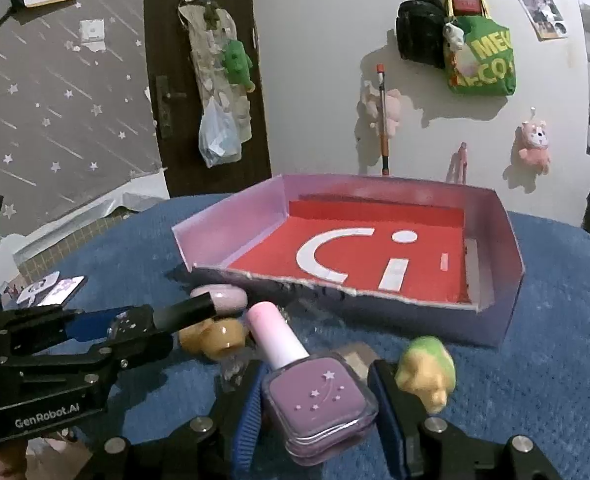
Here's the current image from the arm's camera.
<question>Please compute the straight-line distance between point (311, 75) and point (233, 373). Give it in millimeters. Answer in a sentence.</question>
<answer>Between point (311, 75) and point (233, 373), the distance is 1599 mm.</answer>
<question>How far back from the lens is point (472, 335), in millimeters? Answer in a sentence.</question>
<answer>The estimated depth of point (472, 335) from the camera is 183 mm.</answer>
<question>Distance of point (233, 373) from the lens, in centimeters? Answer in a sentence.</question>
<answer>Point (233, 373) sits 16.6 cm from the camera.</answer>
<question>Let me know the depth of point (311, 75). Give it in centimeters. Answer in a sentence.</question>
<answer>Along the camera's viewing axis, point (311, 75) is 143.6 cm out.</answer>
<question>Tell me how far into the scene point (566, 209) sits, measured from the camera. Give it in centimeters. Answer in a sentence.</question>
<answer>In this image, the depth of point (566, 209) is roughly 108.5 cm.</answer>
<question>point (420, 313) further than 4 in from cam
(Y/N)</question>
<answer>Y</answer>
